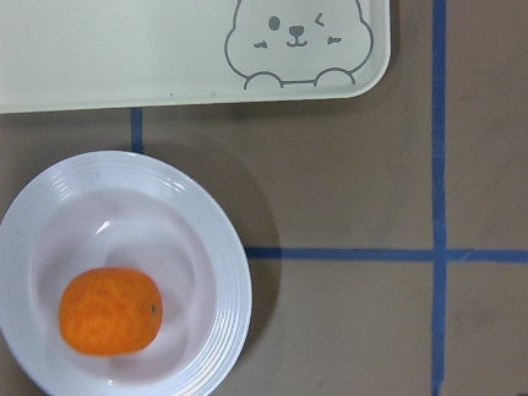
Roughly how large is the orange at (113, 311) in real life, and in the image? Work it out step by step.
True size ≈ 7.6 cm
Endpoints: (59, 311), (162, 311)
Size in the image = 162 − 59 = 103 px
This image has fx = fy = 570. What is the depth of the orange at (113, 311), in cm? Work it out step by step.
Distance from the camera = focal length × true size / size in the image = 570 × 7.6 / 103 = 42.1 cm
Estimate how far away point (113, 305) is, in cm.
41.9
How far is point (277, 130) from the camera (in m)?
0.45
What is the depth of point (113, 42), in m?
0.47
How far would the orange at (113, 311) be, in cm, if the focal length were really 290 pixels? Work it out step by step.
Distance from the camera = focal length × true size / size in the image = 290 × 7.6 / 103 = 21.4 cm
